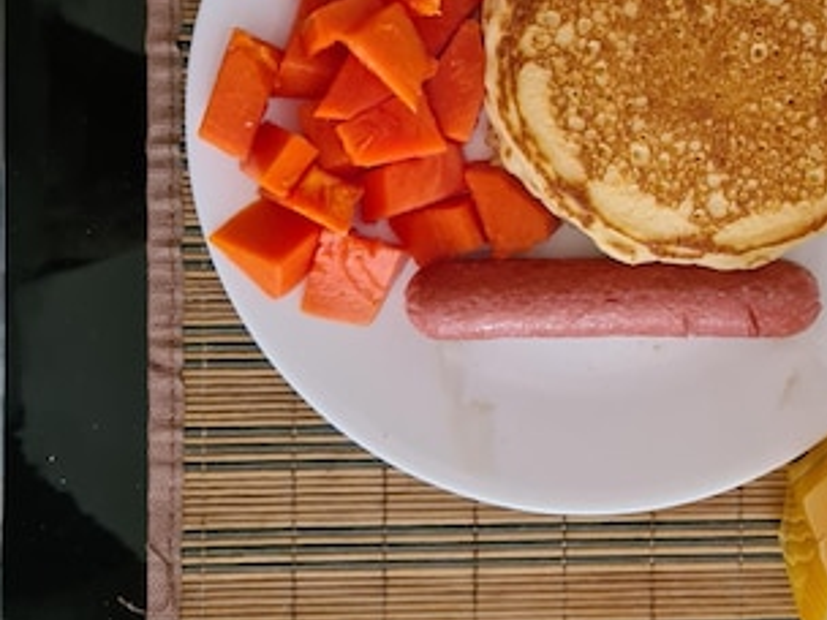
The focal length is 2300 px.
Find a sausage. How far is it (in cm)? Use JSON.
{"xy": [608, 300], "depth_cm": 71.9}
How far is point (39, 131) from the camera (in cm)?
76.9
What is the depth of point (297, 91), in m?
0.730
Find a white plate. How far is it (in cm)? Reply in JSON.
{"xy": [608, 382], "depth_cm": 73.8}
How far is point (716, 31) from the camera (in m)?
0.711
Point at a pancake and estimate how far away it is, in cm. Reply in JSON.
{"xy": [697, 42], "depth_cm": 71.1}
